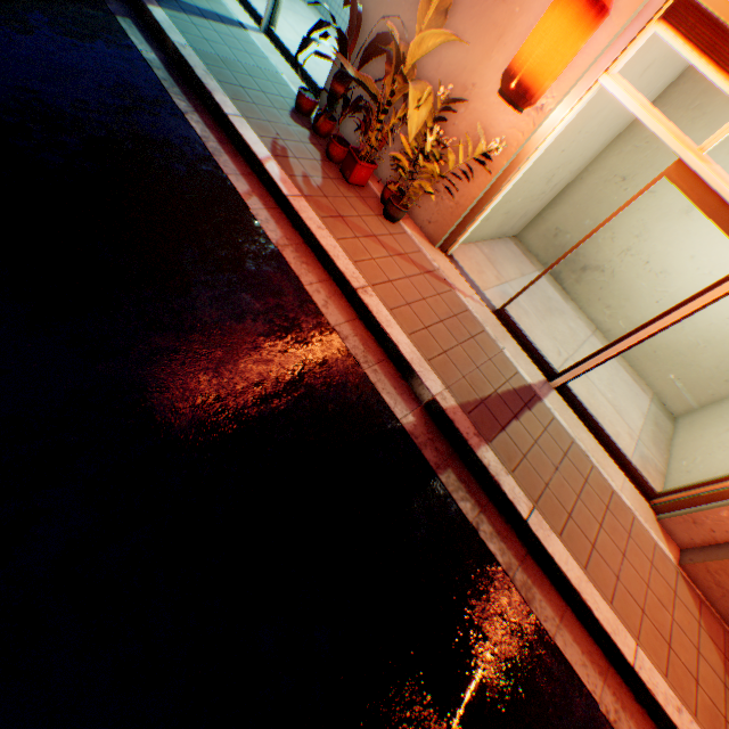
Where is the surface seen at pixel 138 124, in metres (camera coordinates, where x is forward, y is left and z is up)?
(3.82, 2.37, 2.51)

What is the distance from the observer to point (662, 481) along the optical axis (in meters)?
5.03

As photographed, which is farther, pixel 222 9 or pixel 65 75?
pixel 222 9

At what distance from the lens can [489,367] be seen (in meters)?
4.35

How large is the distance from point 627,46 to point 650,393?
17.8ft

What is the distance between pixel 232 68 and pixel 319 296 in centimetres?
388

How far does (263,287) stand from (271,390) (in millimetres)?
1112

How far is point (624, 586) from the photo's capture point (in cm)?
352

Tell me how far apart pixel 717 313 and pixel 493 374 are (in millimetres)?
4382

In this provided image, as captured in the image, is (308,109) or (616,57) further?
(308,109)

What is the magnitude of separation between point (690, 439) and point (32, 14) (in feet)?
32.6

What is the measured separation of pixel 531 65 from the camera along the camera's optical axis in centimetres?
322

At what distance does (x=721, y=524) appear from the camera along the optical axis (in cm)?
399

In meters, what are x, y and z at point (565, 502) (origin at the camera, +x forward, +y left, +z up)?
(3.73, -2.06, -1.42)

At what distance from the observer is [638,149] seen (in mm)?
5789

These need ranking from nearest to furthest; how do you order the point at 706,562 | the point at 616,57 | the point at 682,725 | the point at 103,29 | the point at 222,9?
the point at 682,725, the point at 616,57, the point at 706,562, the point at 103,29, the point at 222,9

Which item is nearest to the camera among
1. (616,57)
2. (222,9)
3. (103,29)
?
(616,57)

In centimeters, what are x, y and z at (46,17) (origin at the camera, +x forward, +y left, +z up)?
(398, 348, 379)

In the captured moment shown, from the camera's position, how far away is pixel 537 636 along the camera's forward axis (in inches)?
117

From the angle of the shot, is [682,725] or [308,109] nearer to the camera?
[682,725]

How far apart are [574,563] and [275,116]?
6278 mm

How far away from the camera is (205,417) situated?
2570 mm

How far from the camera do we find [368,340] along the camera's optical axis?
382cm
